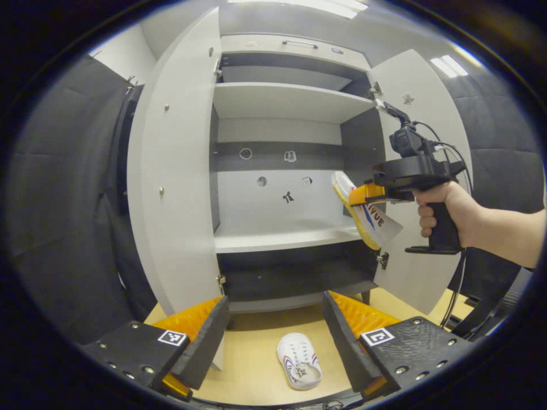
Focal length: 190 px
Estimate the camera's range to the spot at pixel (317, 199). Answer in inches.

roughly 28.5 inches

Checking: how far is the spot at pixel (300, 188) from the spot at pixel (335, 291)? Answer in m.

roughly 0.446 meters

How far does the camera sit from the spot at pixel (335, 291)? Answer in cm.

roughly 46.8 centimeters

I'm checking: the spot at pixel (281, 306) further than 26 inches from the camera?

no

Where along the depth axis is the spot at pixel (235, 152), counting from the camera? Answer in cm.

roughly 64.6 centimeters

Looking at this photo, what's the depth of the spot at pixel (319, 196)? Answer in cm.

roughly 72.4 centimeters

